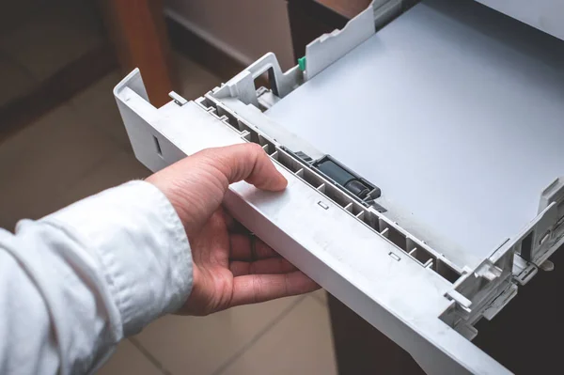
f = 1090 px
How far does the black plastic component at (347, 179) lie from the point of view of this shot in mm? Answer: Looks like 820 mm.
